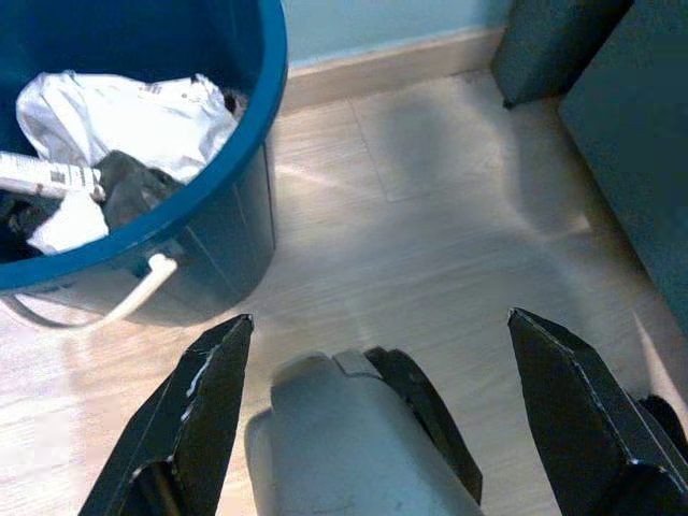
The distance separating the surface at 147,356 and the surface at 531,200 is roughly 52 cm.
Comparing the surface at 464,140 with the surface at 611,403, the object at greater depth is the surface at 464,140.
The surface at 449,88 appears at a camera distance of 65 cm.
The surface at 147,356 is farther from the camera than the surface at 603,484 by 43 cm.
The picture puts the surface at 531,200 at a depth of 60 cm.
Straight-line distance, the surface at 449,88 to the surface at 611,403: 65 cm.
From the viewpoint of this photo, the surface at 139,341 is 51 cm away.
